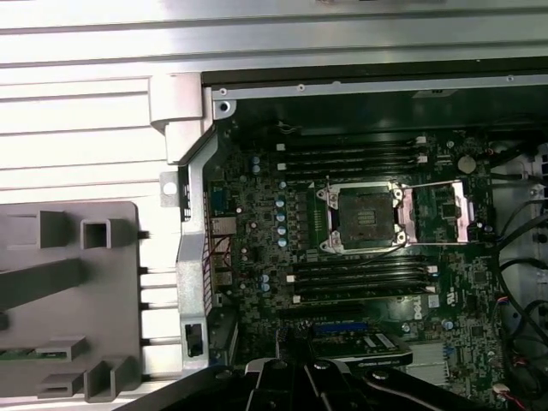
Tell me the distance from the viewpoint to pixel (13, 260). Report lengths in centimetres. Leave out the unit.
36.9

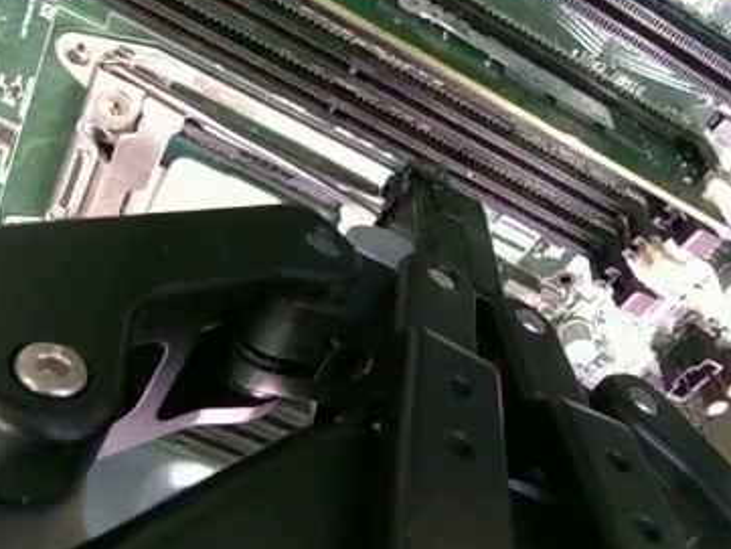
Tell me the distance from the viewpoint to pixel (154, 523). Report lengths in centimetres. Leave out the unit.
6.9

